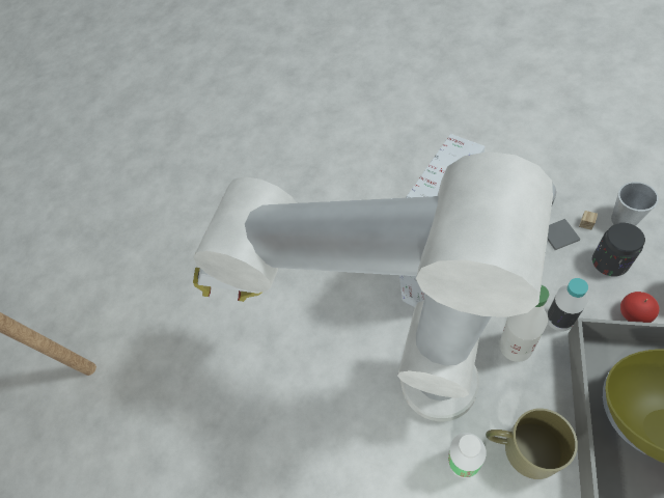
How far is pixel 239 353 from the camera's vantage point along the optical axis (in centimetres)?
102.6

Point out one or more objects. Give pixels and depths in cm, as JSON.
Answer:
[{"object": "jar", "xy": [618, 249], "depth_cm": 89.8}, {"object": "cup", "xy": [634, 199], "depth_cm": 100.6}, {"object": "bottle", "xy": [524, 331], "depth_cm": 80.5}]

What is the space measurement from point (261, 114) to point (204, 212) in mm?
330

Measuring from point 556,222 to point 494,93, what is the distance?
40.3cm

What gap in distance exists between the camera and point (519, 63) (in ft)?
4.264

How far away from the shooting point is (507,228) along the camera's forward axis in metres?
0.412

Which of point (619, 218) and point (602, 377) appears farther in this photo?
point (619, 218)

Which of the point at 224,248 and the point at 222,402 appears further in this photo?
the point at 222,402

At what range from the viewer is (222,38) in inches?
61.76

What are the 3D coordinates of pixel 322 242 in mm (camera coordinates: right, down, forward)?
(-11, -7, 539)

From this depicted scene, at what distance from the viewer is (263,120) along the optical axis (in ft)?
4.444

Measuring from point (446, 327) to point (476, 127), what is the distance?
2.546ft

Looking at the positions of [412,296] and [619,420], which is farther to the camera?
[412,296]

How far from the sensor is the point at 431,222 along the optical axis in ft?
1.508

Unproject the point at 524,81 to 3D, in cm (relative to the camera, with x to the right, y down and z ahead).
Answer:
(48.4, -42.1, 126.6)

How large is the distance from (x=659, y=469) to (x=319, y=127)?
1.004m

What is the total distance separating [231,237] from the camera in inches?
23.94

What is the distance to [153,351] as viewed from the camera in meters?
1.062
